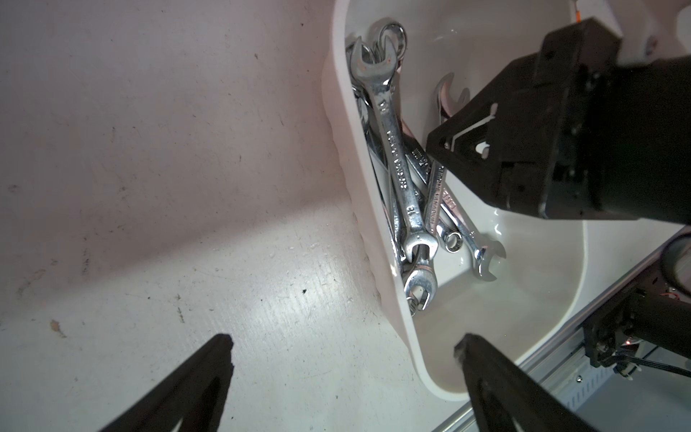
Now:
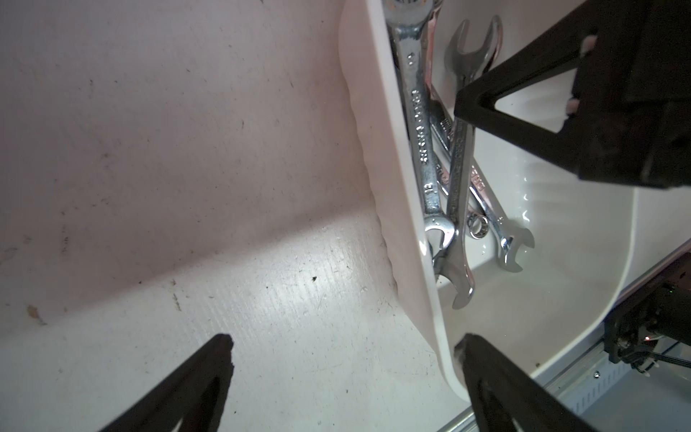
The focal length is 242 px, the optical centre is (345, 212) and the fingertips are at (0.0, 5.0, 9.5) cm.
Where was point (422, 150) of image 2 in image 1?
[401, 179]
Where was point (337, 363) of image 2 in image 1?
[327, 370]
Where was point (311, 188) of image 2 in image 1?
[300, 210]
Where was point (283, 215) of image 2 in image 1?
[275, 234]
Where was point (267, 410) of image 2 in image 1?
[262, 415]
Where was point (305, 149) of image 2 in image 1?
[295, 177]
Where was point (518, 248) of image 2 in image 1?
[491, 259]
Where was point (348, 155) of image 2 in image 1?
[333, 181]
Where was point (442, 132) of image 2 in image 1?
[417, 164]
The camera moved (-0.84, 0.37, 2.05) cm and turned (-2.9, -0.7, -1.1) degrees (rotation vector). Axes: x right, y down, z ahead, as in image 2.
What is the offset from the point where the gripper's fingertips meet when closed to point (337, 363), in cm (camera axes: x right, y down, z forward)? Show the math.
Match in image 1: (327, 370)
Lens distortion: small, but non-square pixels can throw off triangulation
Estimated depth: about 17.6 cm
Right of the camera: about -0.6 cm
Down from the camera: about 10.3 cm
From the fingertips = (right, down, depth) - fingertips = (-0.6, 10.3, 17.6) - (0.0, 5.0, 9.5) = (-0.6, 5.3, 8.1) cm
Between the fingers? no
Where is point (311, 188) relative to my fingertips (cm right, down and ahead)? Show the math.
Match in image 1: (300, 210)
Lens distortion: small
With the camera's turn undone = (300, 210) rotated by (2.9, 0.7, 1.1) degrees = (303, 197)
Shift in y = 197 - 188 = 9 px, too small to triangulate
Estimated depth: about 14.7 cm
Right of the camera = (x - centre x) * depth / focal length = (311 - 345) * 14.7 / 242 = -2.1 cm
Down from the camera = (y - centre y) * depth / focal length = (188 - 212) * 14.7 / 242 = -1.5 cm
From the fingertips = (right, down, depth) - fingertips = (-2.1, -1.5, 14.7) - (0.0, 5.0, 9.5) = (-2.1, -6.5, 5.2) cm
Between the fingers? no
